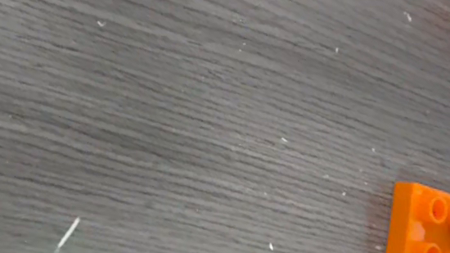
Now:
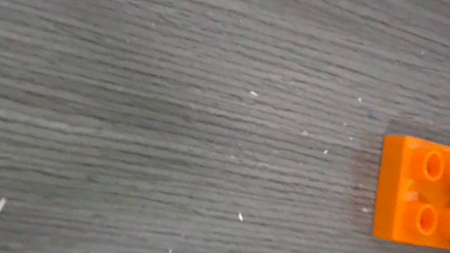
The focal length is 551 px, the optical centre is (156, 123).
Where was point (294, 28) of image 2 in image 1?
[318, 86]
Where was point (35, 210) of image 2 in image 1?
[103, 230]
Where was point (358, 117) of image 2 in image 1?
[372, 165]
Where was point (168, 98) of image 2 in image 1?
[213, 140]
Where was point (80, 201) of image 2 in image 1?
[139, 224]
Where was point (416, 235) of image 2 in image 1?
out of view
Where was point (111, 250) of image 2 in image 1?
out of view
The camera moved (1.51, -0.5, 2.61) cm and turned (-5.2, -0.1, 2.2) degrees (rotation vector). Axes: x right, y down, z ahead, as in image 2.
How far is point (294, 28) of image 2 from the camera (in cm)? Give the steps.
Match in image 1: (318, 86)
Lens distortion: small, but non-square pixels can throw off triangulation
Depth by eye: about 16.7 cm
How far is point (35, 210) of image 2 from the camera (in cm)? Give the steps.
Match in image 1: (103, 230)
Lens distortion: small, but non-square pixels can throw off triangulation
Depth by eye: about 13.3 cm
